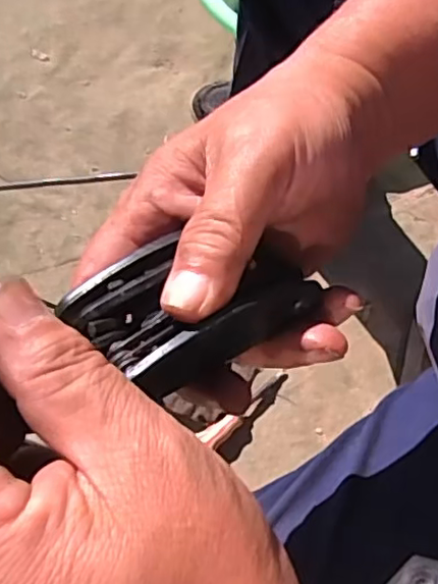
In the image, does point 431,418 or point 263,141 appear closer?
point 263,141

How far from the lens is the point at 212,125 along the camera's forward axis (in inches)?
9.03

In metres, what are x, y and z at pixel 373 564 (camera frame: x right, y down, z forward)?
(0.082, 0.147, 0.341)

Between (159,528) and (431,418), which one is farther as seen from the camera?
(431,418)

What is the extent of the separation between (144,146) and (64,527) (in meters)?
0.837

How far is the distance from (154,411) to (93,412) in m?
0.015

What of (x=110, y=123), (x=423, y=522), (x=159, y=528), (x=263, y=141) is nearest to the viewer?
(x=159, y=528)

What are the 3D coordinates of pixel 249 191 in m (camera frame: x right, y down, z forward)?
(0.009, -0.032, 0.206)

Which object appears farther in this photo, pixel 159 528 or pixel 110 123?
pixel 110 123

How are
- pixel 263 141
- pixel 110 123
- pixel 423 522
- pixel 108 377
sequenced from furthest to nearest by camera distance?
pixel 110 123 → pixel 423 522 → pixel 263 141 → pixel 108 377

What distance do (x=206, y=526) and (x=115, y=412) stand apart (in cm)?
3.4

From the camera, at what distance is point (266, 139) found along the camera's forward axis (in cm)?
21.2

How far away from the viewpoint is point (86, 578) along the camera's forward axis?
126mm

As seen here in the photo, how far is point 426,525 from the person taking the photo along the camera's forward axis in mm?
352

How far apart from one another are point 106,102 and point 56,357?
2.849 ft

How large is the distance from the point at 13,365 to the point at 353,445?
0.275 metres

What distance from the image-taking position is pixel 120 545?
132mm

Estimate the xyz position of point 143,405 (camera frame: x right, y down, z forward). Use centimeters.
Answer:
(-1.9, 2.8, 15.6)

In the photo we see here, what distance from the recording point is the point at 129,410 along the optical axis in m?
0.154

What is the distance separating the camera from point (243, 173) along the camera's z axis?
8.15 inches

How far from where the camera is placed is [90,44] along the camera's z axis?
3.238 feet

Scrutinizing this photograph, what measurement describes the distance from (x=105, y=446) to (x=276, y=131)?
0.119 metres

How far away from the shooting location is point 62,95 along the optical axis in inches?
37.94
